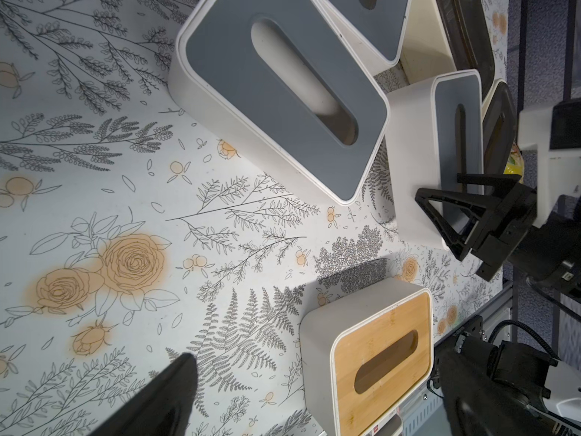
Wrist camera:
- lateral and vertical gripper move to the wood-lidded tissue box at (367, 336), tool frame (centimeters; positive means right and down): [+5.6, +13.5]
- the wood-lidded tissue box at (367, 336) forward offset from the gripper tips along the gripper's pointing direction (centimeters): 12.4
